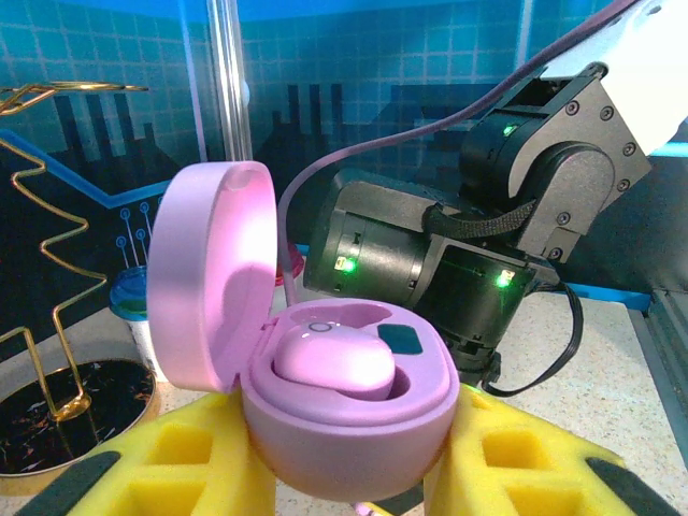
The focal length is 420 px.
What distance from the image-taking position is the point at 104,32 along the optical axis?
567 mm

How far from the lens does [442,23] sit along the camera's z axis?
0.62 metres

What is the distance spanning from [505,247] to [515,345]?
340 millimetres

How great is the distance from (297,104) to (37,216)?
44.5cm

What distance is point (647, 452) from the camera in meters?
0.36

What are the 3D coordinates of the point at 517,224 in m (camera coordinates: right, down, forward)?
(0.080, -0.015, 0.192)

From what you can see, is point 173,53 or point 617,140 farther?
point 173,53

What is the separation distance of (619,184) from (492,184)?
58mm

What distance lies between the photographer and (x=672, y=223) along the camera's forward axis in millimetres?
588

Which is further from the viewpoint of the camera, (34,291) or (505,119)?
(34,291)

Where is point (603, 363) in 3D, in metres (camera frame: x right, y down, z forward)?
(0.294, 0.121, 0.469)

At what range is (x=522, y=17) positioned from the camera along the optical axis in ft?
1.89

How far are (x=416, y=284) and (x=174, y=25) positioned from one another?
674mm

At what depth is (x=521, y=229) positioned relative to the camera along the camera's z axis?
0.631 feet

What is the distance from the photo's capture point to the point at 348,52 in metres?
0.69

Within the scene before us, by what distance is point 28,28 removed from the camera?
48.5 cm

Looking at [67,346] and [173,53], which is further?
[173,53]
